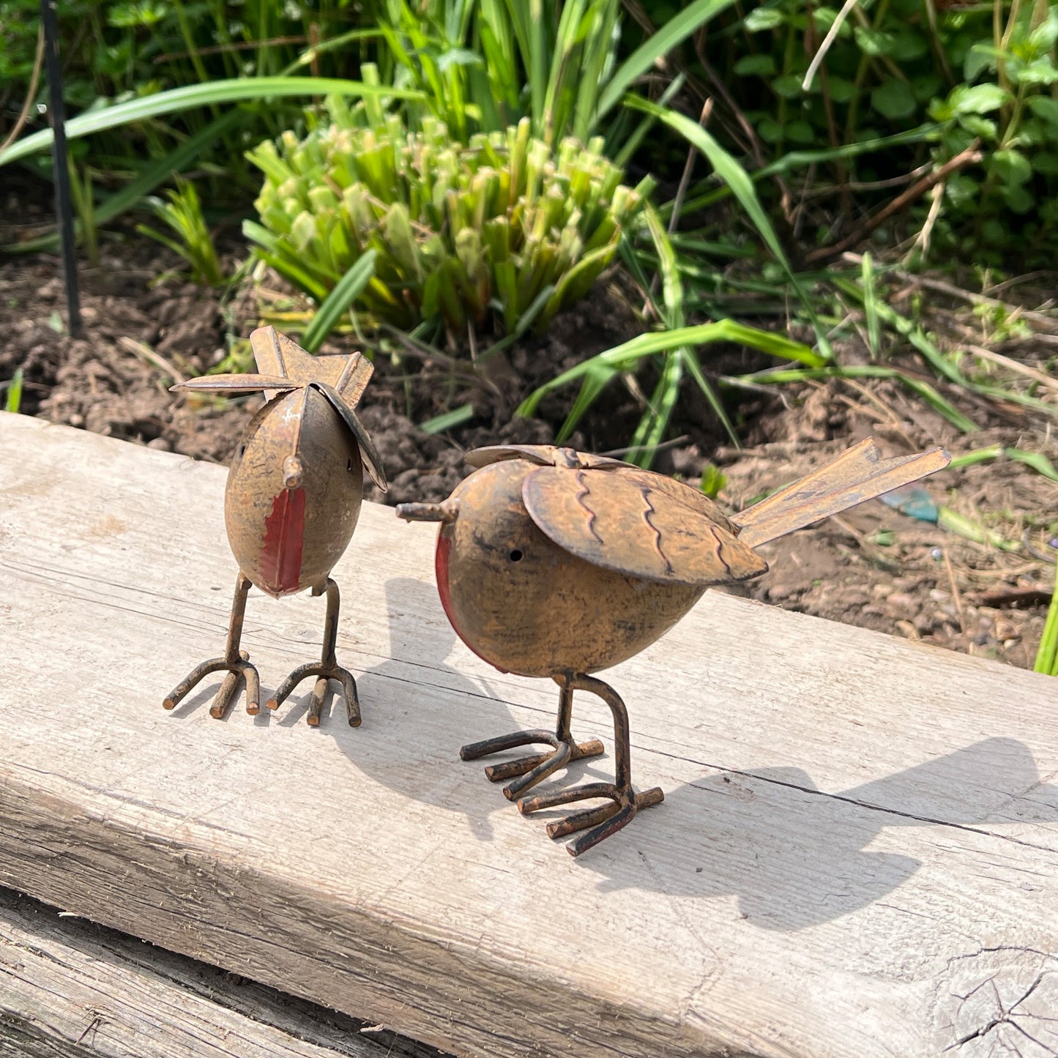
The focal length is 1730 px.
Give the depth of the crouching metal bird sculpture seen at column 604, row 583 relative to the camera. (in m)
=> Approximately 0.462m.
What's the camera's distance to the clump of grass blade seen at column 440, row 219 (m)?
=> Approximately 0.759m.
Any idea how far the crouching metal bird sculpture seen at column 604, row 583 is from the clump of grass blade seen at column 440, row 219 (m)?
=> Approximately 0.338m.
